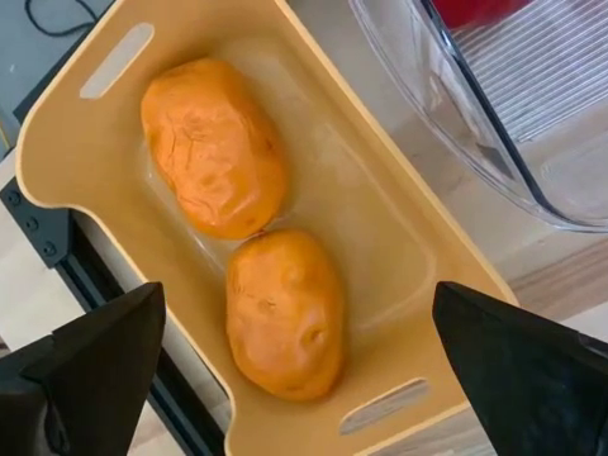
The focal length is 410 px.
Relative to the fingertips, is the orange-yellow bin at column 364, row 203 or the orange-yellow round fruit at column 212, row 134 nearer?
The orange-yellow round fruit
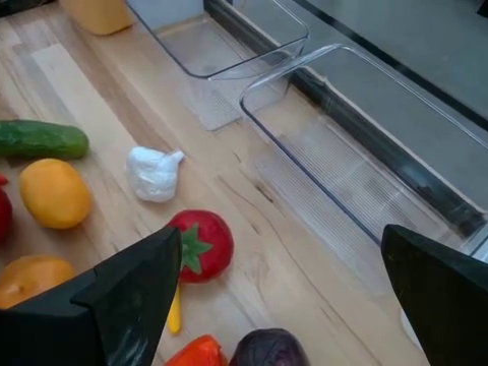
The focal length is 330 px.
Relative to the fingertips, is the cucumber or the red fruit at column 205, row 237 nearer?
The red fruit
